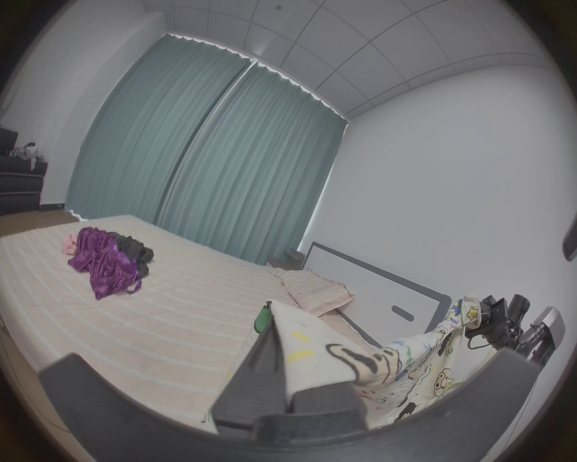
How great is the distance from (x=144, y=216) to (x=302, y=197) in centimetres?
194.8

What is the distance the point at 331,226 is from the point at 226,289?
1253 millimetres

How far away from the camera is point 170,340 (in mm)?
345

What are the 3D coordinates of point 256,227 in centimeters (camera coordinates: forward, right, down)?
(188.3, -38.2, -3.9)

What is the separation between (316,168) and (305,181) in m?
0.266

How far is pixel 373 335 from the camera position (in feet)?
2.561

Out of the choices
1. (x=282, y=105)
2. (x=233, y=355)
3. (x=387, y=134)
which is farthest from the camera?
(x=282, y=105)

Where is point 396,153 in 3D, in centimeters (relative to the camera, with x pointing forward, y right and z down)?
(116.1, 100.7, -71.5)

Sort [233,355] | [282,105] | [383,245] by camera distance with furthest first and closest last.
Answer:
[282,105] > [383,245] > [233,355]

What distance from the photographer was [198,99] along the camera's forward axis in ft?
4.396

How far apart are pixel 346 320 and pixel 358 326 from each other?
114 millimetres

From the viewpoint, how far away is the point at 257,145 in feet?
5.634

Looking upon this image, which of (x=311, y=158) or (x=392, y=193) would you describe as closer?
(x=392, y=193)

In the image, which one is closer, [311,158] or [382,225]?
[382,225]

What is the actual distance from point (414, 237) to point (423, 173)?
1.664 feet

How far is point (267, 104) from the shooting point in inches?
65.56

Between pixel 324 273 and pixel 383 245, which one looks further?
pixel 324 273

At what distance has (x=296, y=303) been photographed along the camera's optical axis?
3.398 feet

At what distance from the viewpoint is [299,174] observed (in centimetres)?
198.6

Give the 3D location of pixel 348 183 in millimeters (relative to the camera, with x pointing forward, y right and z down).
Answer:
(1685, 701, -554)

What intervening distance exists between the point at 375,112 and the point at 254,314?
8.475ft

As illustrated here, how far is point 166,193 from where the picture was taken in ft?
4.669

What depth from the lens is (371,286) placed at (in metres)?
0.958
